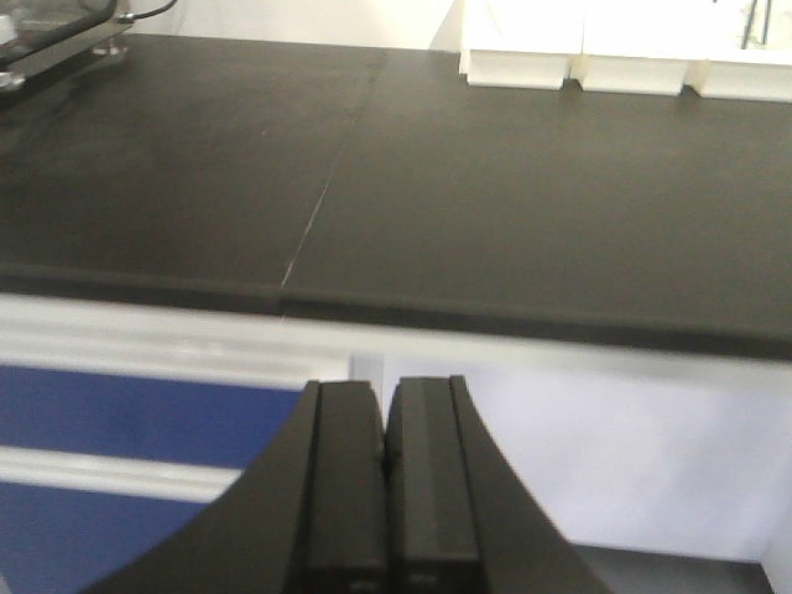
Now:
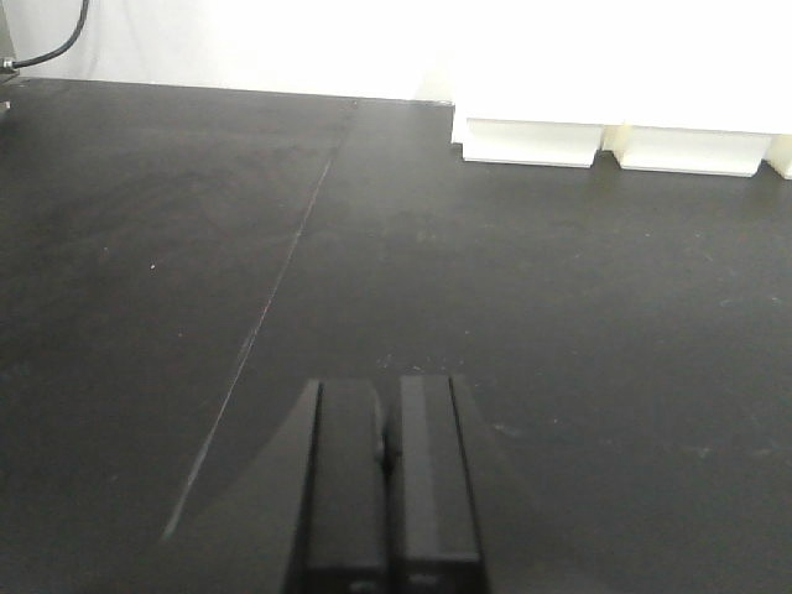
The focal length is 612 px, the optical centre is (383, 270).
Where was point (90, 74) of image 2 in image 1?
[178, 32]
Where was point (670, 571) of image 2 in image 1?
[569, 238]
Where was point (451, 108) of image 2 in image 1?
[457, 54]
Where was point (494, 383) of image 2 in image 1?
[482, 180]
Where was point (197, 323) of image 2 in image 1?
[301, 155]
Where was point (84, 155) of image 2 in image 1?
[196, 78]
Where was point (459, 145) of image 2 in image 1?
[464, 75]
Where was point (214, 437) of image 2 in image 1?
[324, 195]
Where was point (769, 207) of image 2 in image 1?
[682, 110]
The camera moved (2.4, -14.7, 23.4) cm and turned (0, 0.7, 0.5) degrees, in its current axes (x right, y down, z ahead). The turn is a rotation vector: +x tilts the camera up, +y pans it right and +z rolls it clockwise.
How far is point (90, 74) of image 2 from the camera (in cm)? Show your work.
Same point in image 1: (178, 32)
Lens distortion: small
With the camera's turn undone = (178, 32) rotated by (0, -0.7, -0.5) degrees = (168, 33)
Parallax in x = 168 - 90 = 78 px
Pixels from centre = 168 - 383 = -215 px
Depth = (focal length * move right - pixels from centre * move ahead) / parallax = (612 * 2.4 - (-215) * 23.4) / 78 = (1468.8 - (-5031)) / 78 = 6499.8 / 78 = 83.3 cm
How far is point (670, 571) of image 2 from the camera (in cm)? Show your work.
Same point in image 1: (569, 238)
Lens distortion: small
With the camera's turn undone = (569, 238) rotated by (0, -0.7, -0.5) degrees = (561, 237)
Parallax in y = 237 - 571 = -334 px
Pixels from centre = 237 - 270 = -33 px
Depth = (focal length * move down - pixels from centre * move ahead) / parallax = (612 * (-14.7) - (-33) * 23.4) / (-334) = (-8996.4 - (-772.2)) / (-334) = -8224.2 / (-334) = 24.6 cm
